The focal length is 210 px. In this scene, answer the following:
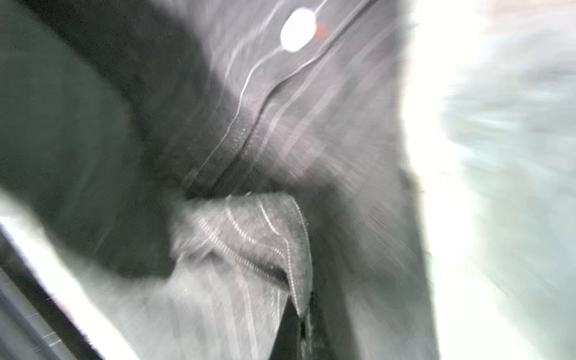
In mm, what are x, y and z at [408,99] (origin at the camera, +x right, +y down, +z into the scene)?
(75, -47, 129)

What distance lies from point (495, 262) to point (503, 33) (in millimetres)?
136

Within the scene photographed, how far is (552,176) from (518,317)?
93mm

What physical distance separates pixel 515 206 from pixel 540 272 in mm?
47

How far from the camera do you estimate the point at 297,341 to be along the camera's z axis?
70 mm

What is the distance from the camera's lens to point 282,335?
71mm

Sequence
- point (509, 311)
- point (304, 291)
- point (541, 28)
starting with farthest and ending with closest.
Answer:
point (509, 311), point (541, 28), point (304, 291)

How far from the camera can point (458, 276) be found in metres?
0.141

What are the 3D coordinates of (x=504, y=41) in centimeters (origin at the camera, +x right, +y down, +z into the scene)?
(13.0, -7.8, 12.0)

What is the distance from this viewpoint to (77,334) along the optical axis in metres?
0.170

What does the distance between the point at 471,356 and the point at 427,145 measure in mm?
149

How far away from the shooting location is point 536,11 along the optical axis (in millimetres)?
116

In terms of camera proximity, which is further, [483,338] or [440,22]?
[483,338]

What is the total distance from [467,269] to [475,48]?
0.437 feet

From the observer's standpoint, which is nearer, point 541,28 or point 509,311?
point 541,28

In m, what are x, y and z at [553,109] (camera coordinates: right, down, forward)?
(0.164, -0.041, 0.121)

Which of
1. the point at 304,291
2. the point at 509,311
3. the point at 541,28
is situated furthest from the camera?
the point at 509,311

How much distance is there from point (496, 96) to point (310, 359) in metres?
0.168

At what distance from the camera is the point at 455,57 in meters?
0.124

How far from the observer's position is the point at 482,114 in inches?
4.94

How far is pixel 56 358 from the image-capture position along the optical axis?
0.175 meters

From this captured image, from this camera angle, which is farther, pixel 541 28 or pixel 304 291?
pixel 541 28

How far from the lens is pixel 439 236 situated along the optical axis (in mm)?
142
